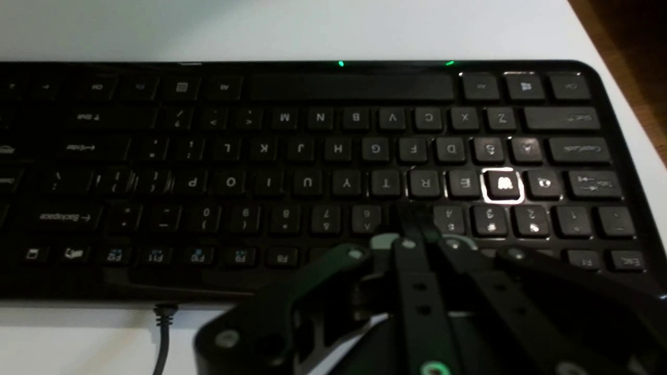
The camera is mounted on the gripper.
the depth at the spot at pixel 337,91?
Roughly 21.0 centimeters.
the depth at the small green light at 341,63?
Roughly 22.3 centimeters.
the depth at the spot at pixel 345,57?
Roughly 23.8 centimeters.
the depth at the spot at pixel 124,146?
Roughly 19.8 centimeters.
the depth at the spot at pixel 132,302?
Roughly 17.1 centimeters.
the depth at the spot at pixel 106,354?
Roughly 18.0 centimeters.
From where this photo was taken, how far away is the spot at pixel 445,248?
It's 12.5 centimeters away.
